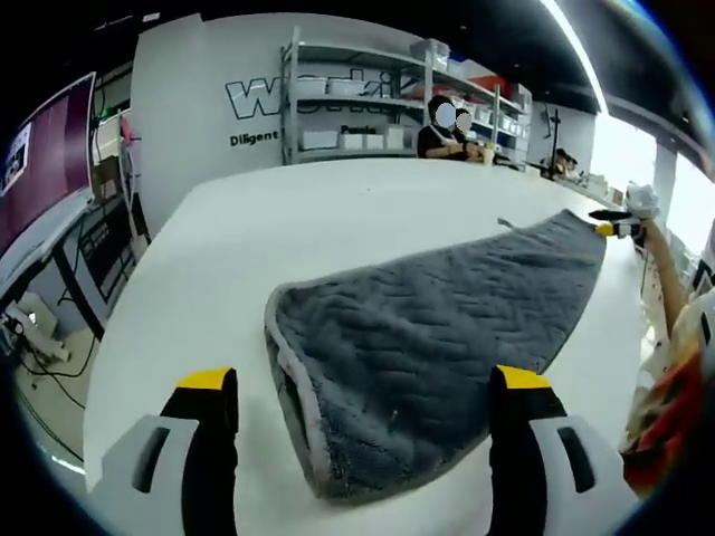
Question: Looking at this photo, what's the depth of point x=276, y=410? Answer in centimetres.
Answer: About 12.2 cm.

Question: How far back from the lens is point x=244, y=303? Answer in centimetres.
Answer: About 20.7 cm.

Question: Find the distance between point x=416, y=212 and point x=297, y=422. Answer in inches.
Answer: About 14.7 in.

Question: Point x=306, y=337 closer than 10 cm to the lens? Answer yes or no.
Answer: No.

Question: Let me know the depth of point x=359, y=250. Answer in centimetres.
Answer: About 29.1 cm.

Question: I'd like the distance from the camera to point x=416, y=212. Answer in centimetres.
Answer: About 40.8 cm.

